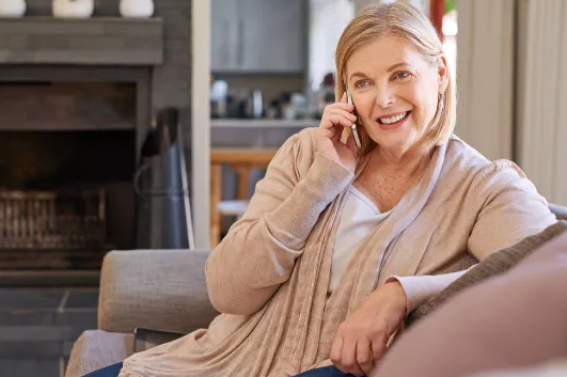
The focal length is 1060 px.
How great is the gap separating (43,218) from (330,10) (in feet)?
14.3

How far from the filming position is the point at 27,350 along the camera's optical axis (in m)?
3.32

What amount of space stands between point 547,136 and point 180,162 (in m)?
1.26

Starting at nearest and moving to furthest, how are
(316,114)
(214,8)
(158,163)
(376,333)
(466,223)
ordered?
1. (376,333)
2. (466,223)
3. (158,163)
4. (316,114)
5. (214,8)

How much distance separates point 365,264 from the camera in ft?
5.81

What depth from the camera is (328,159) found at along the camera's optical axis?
5.95 ft

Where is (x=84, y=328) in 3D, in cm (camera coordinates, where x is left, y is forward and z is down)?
(63, 334, 44)

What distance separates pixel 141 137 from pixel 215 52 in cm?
499

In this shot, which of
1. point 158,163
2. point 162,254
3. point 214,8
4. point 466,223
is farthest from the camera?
point 214,8

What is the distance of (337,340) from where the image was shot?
58.8 inches

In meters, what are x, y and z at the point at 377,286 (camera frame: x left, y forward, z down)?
(-0.16, 1.76, 0.16)

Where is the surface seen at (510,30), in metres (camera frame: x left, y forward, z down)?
(-0.83, 3.93, -0.58)

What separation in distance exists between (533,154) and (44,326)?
5.57 ft

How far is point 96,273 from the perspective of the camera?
151 inches

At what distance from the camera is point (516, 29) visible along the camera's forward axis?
3.99 metres

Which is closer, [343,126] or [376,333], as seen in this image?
[376,333]

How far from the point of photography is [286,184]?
1.91 m

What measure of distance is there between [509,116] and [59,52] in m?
1.65

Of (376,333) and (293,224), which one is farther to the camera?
(293,224)

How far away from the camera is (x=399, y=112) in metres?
1.84

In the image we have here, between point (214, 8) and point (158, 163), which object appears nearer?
point (158, 163)

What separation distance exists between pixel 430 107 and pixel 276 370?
1.73ft

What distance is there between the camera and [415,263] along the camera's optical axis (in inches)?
69.3
